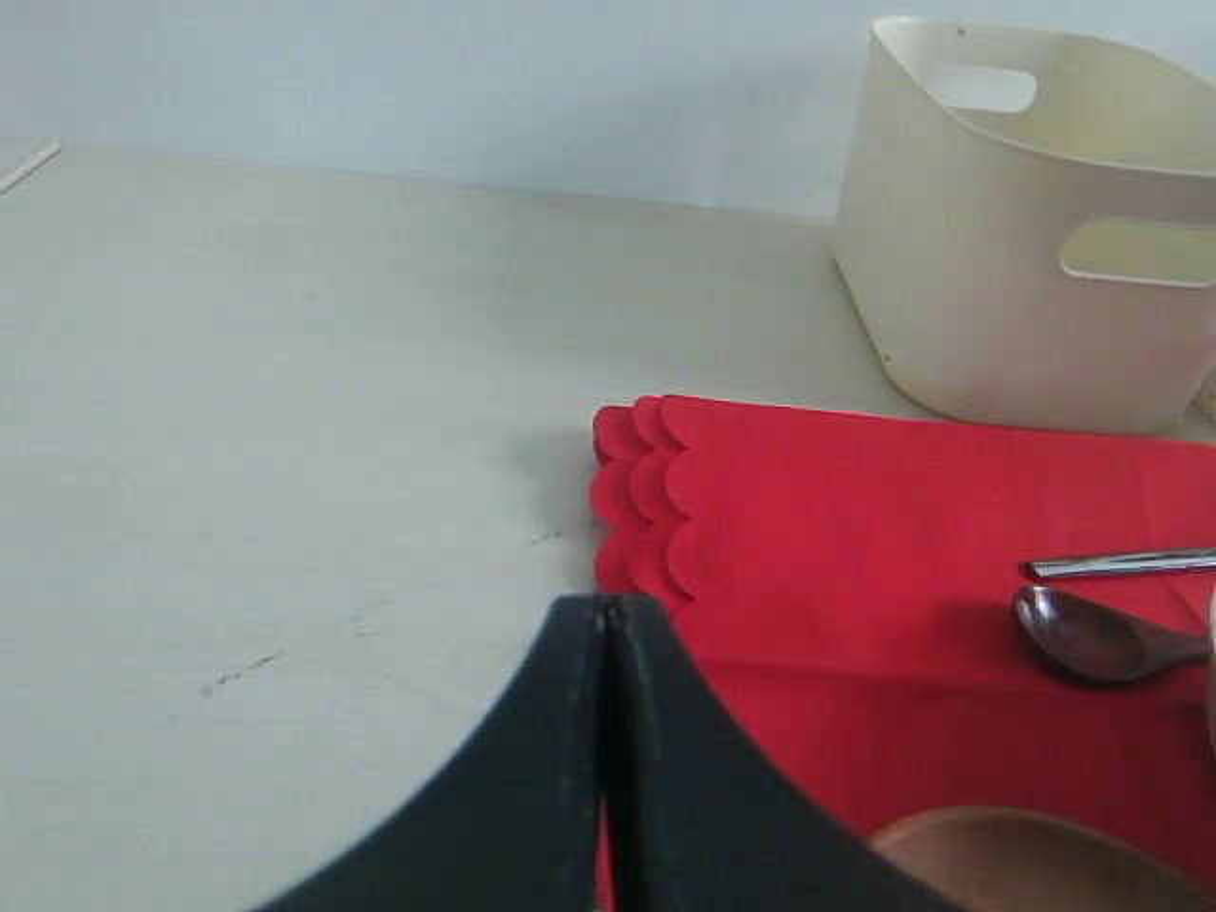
Tell me how far into the scene the spoon at column 1091, row 641 sits, measured from the camera. Give it in inches.
Answer:
13.6 inches
real length of the spoon at column 1091, row 641? Give it in inches.
Answer:
2.4 inches
What depth would a depth sensor at the camera report for the tall cream plastic bin at column 1028, row 251? Give it in inches.
Answer:
16.1 inches
